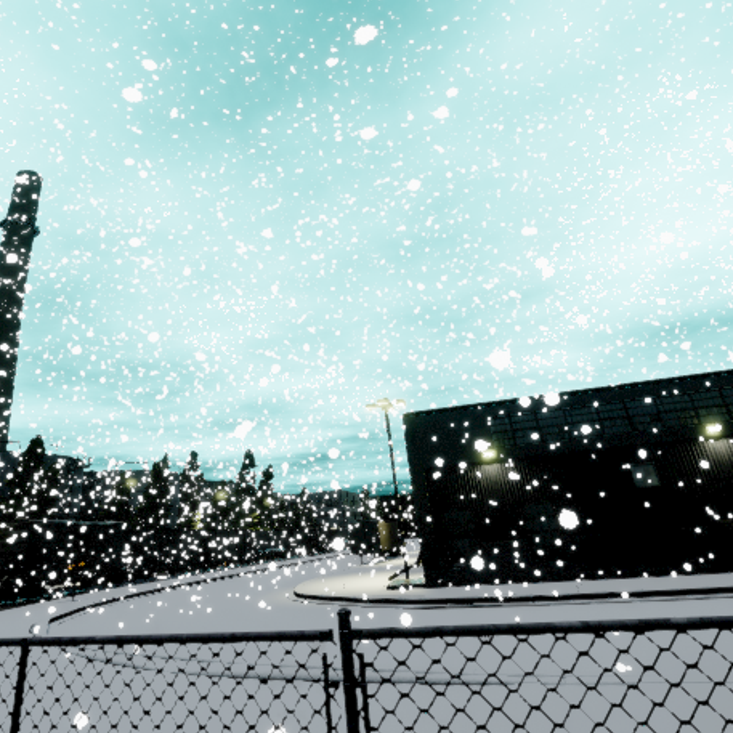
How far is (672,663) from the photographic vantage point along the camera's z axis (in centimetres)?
1110

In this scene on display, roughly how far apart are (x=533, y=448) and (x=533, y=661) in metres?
14.7

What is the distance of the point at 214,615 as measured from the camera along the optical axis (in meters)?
22.9

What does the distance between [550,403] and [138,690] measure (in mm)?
9316

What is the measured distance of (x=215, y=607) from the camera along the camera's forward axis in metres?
26.0

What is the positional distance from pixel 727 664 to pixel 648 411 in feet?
52.7

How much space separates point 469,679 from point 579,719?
2.36m

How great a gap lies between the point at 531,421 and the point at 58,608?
26.8 metres

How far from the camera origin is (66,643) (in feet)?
8.92

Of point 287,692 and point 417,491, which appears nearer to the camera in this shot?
point 287,692

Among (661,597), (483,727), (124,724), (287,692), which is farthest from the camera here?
(661,597)

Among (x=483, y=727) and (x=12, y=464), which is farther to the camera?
(x=12, y=464)

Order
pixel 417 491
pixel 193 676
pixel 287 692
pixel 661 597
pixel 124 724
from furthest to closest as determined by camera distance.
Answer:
pixel 417 491 → pixel 661 597 → pixel 193 676 → pixel 287 692 → pixel 124 724

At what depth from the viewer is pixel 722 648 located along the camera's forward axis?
12011mm

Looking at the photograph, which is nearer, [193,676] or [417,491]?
[193,676]

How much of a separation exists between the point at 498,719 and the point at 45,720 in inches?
275

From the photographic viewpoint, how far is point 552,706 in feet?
26.2

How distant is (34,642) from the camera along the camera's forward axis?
9.07ft

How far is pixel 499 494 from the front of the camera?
2532cm

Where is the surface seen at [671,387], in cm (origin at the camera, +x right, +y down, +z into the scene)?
(1366, 77, 2515)

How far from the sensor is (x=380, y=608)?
69.8ft

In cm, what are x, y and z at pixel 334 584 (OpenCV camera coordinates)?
(-204, 1213, 3051)

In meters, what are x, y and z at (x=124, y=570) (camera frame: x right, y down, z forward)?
(-20.73, 17.08, 43.76)
